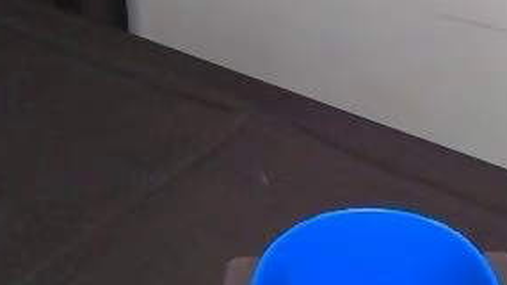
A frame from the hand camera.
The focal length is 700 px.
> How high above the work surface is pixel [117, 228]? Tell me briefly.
Its height is 0.0 centimeters.
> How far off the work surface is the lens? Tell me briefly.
The camera is at 24.7 centimeters.
